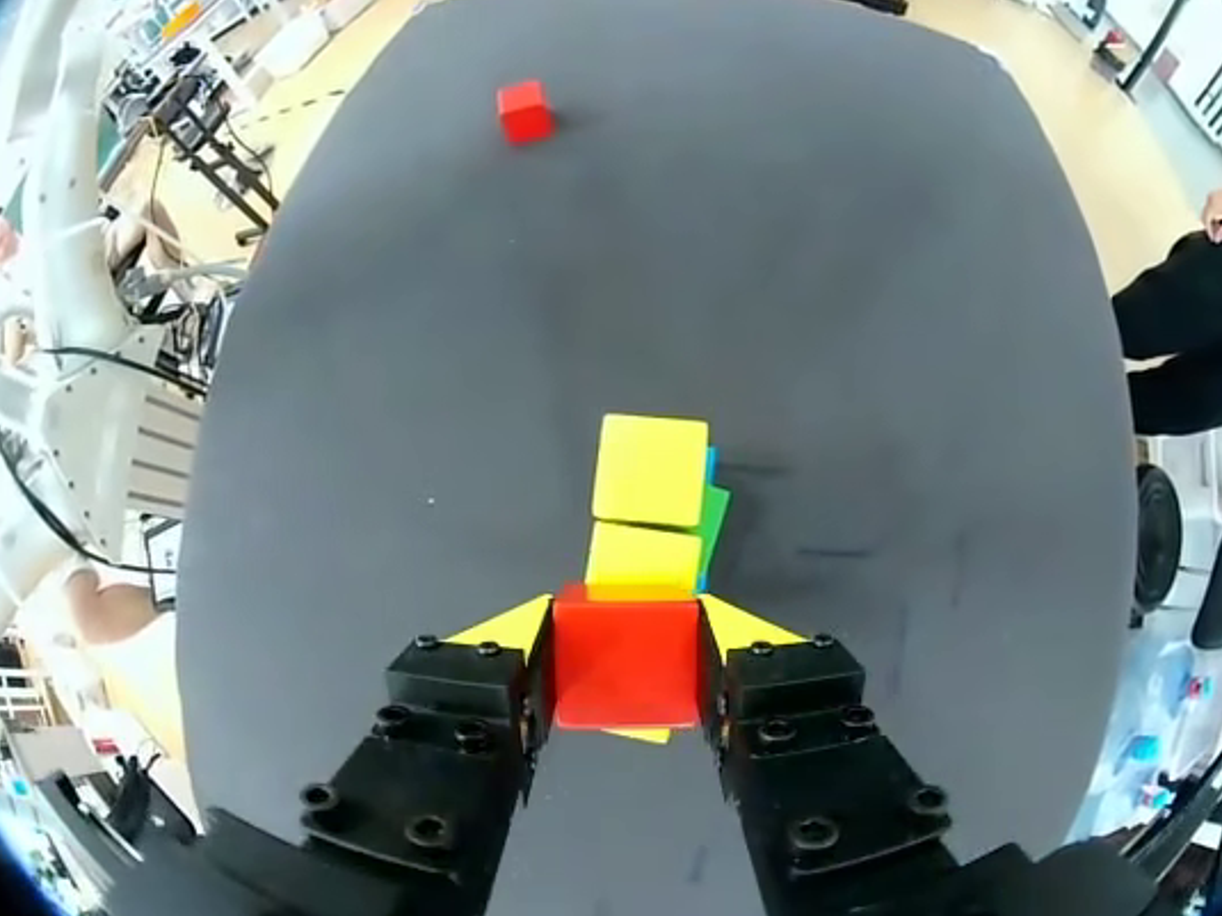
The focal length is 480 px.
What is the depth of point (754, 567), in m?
0.211
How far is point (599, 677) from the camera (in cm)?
9.5
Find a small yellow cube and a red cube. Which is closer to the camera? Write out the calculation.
Small yellow cube: at (652, 455), depth ≈ 13.6 cm
Red cube: at (624, 659), depth ≈ 9.6 cm
Compare the depths: 9.6 < 13.6
Closer to the camera: red cube
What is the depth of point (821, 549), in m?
0.211
